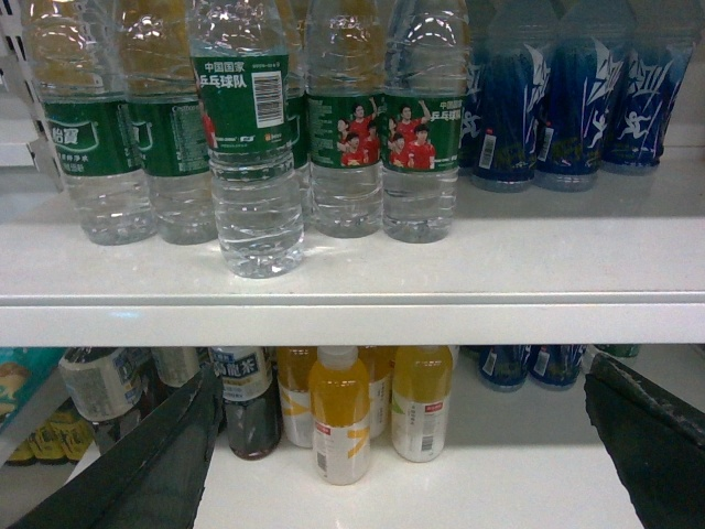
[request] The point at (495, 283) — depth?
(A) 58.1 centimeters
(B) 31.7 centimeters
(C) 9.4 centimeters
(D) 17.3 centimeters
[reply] (B) 31.7 centimeters
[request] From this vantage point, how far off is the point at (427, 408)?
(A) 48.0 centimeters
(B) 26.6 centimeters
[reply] (A) 48.0 centimeters
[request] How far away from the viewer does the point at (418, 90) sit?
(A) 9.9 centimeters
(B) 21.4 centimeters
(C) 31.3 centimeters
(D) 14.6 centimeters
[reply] (C) 31.3 centimeters
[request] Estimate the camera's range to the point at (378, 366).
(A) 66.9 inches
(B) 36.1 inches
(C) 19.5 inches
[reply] (C) 19.5 inches
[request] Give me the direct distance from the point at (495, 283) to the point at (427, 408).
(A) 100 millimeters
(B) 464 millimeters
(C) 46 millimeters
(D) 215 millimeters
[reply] (D) 215 millimeters
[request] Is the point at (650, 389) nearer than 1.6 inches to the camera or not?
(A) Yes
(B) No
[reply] (B) No
